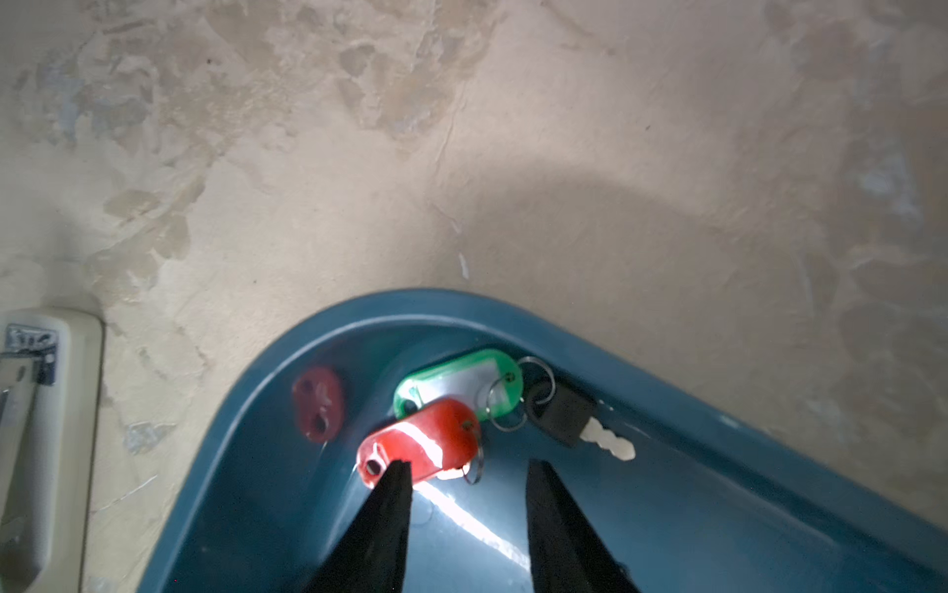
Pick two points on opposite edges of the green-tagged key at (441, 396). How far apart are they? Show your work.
Actual size ≈ 4.9 cm
Endpoints: (393, 409), (522, 375)
Size in the image = √((522 − 393)² + (409 − 375)²) = 133 px
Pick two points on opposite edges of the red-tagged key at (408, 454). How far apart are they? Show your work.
Actual size ≈ 4.8 cm
Endpoints: (362, 478), (477, 420)
Size in the image = √((477 − 362)² + (478 − 420)²) = 129 px
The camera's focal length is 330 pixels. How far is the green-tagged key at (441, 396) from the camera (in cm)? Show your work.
Distance = focal length × actual size / size in the image = 330 × 4.9 / 133 = 12.2 cm
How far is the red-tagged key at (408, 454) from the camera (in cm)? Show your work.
Distance = focal length × actual size / size in the image = 330 × 4.8 / 129 = 12.3 cm
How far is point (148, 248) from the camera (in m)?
0.15
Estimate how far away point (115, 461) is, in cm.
15.0
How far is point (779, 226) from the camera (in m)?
0.11
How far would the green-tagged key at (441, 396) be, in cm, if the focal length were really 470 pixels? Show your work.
Distance = focal length × actual size / size in the image = 470 × 4.9 / 133 = 17.3 cm
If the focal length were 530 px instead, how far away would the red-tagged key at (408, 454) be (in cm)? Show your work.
Distance = focal length × actual size / size in the image = 530 × 4.8 / 129 = 19.7 cm
